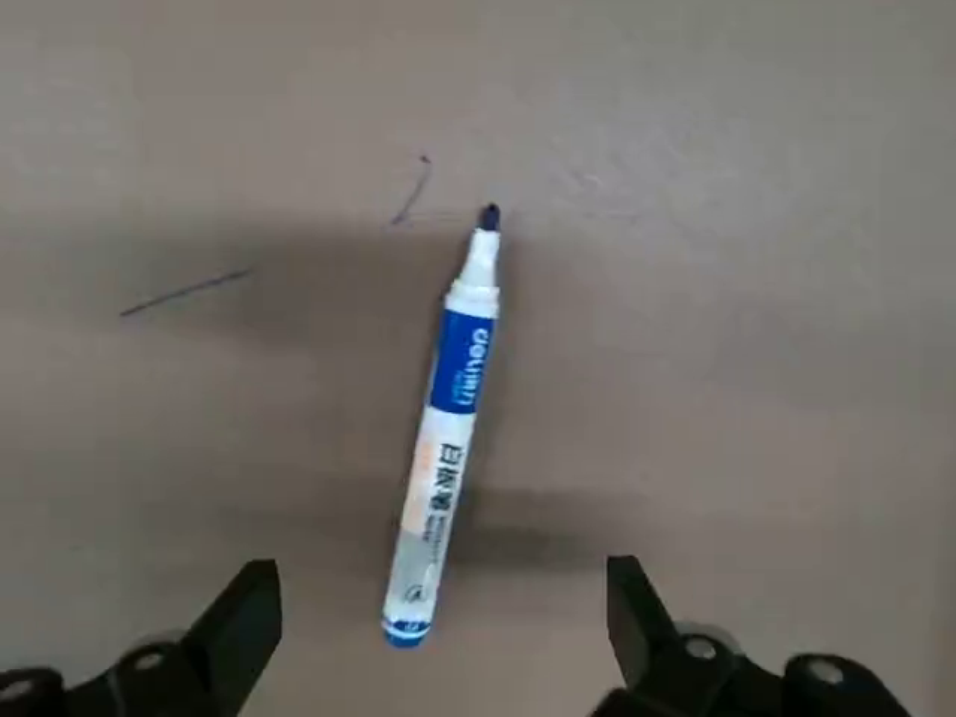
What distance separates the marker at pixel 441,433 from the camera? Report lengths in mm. 165 mm
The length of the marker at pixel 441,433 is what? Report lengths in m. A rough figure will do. 0.14 m
